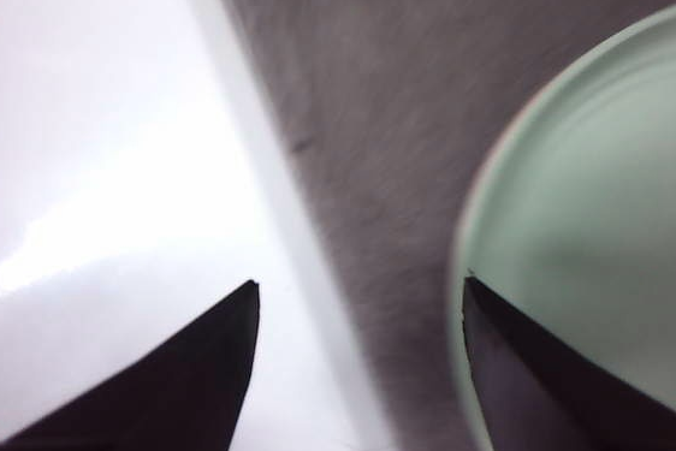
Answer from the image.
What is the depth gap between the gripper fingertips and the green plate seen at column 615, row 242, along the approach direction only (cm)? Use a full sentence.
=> Along the tool axis, the green plate seen at column 615, row 242 sits beyond the tool tip by 8.4 cm.
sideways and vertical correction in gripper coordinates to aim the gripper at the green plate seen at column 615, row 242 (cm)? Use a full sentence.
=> The alignment correction needed for the green plate seen at column 615, row 242 in the gripper's frame is 9.9 cm right and 3.2 cm down.
